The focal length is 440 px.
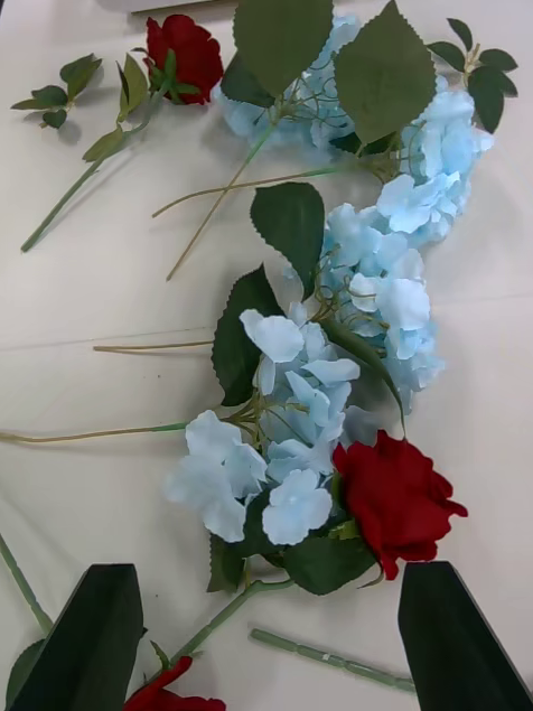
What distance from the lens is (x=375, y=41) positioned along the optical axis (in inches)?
13.00

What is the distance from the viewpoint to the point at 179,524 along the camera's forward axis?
0.325 metres

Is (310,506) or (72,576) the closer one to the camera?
(310,506)

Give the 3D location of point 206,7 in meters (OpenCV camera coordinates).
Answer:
(-0.082, -0.480, 0.600)

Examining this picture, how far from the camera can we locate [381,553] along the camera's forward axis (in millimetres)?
258

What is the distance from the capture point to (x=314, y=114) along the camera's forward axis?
0.445 meters

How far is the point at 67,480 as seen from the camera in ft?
1.125

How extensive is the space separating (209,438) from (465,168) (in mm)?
302

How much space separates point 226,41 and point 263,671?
26.77 inches

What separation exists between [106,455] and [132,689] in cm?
16.0

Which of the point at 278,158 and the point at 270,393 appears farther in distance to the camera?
the point at 278,158

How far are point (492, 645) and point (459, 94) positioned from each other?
1.354ft

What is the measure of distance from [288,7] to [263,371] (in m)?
0.279

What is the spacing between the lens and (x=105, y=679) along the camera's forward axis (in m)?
0.085

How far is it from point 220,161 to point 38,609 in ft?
1.451

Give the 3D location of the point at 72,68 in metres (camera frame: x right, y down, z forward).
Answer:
(-0.247, -0.364, 0.551)

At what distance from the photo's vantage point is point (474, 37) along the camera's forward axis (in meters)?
0.542

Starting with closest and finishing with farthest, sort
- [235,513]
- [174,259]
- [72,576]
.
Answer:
1. [235,513]
2. [72,576]
3. [174,259]

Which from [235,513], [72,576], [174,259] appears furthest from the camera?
[174,259]

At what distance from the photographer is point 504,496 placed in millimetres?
321

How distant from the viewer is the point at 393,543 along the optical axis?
0.862 ft

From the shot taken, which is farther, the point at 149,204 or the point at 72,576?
the point at 149,204

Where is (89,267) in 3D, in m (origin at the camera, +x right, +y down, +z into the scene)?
(-0.174, -0.087, 0.429)
